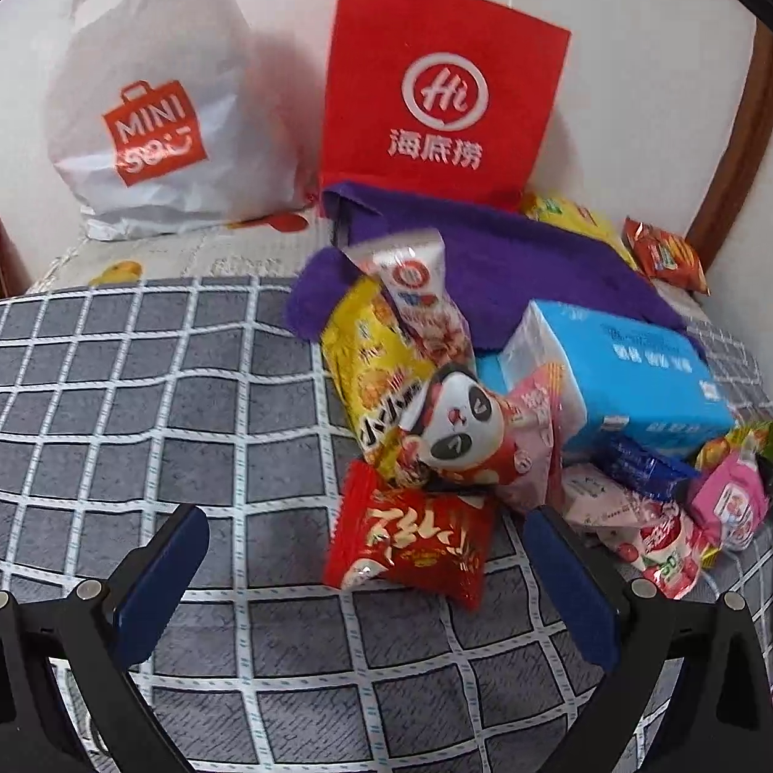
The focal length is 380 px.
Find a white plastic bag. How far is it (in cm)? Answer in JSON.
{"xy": [166, 134], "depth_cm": 23.7}
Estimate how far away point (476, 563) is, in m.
0.138
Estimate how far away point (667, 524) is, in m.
0.149
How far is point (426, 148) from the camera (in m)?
0.316
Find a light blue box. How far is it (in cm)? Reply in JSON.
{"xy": [639, 381], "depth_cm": 16.4}
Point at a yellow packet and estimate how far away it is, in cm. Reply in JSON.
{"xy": [379, 370], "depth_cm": 16.7}
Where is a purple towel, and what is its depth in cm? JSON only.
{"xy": [505, 261], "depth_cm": 34.0}
